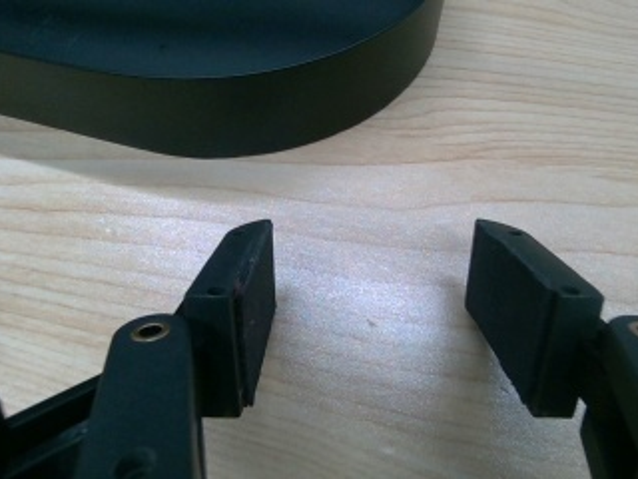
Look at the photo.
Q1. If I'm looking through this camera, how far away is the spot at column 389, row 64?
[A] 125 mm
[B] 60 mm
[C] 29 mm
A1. A

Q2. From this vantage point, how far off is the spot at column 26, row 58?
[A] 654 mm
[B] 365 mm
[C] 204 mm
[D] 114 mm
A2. D

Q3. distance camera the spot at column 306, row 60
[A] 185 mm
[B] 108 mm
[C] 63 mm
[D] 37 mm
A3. B

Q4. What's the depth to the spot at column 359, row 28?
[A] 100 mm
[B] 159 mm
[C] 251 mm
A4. B

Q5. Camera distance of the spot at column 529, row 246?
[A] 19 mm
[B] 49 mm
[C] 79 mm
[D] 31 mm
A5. C

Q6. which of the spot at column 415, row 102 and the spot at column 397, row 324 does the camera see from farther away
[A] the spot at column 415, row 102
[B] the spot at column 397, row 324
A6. A

